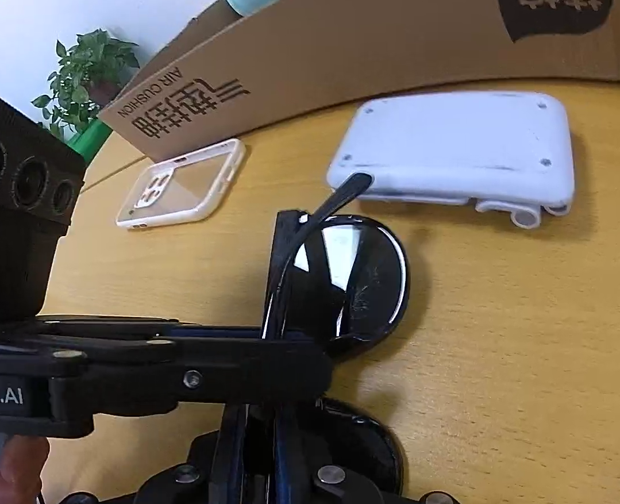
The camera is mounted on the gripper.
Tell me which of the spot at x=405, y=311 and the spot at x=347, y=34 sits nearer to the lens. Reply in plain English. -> The spot at x=405, y=311 sits closer.
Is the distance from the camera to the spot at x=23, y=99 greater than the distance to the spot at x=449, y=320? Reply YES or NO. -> YES
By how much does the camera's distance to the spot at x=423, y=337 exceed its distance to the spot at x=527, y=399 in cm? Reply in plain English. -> Close to 3.0 cm.
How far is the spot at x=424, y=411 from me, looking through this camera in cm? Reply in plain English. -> Roughly 10.4 cm.
